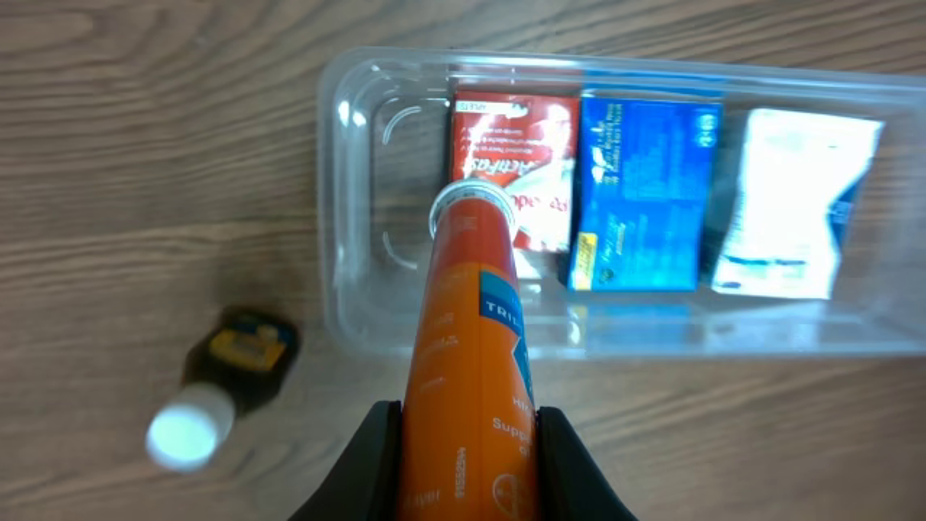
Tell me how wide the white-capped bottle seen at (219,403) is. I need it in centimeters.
4.2 cm
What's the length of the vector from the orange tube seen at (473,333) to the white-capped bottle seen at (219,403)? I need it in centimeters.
17.4 cm
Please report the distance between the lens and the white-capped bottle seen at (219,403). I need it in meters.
0.217 m
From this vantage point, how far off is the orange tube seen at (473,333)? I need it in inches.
3.8 in
